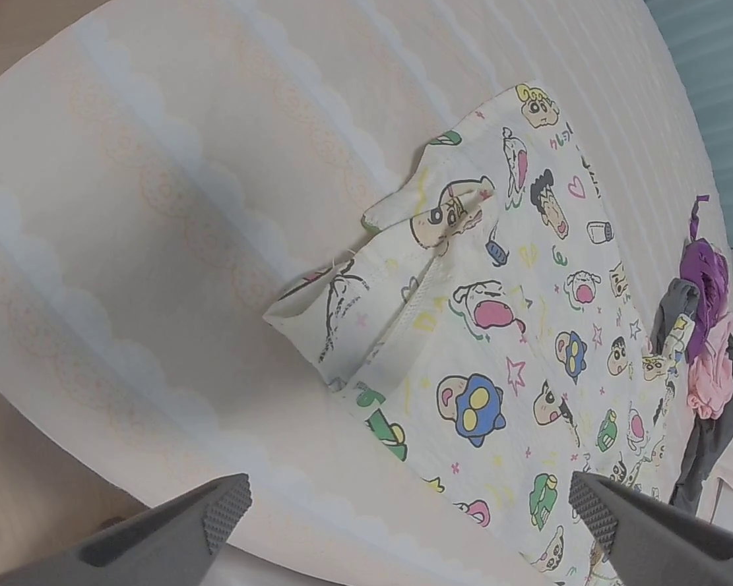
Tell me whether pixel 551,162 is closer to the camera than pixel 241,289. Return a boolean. False
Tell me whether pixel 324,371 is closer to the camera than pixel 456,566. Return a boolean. True
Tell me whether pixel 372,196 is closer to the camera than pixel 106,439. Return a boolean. False
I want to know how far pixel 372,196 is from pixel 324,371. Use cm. Approx. 9.6 cm.
